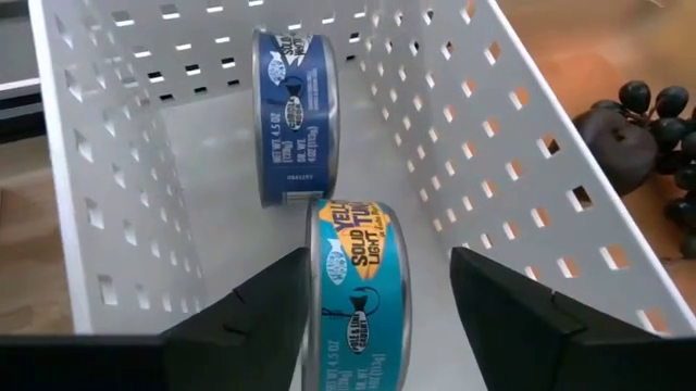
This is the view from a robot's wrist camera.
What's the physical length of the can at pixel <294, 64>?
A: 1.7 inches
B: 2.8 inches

B

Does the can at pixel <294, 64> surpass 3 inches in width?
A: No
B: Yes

A

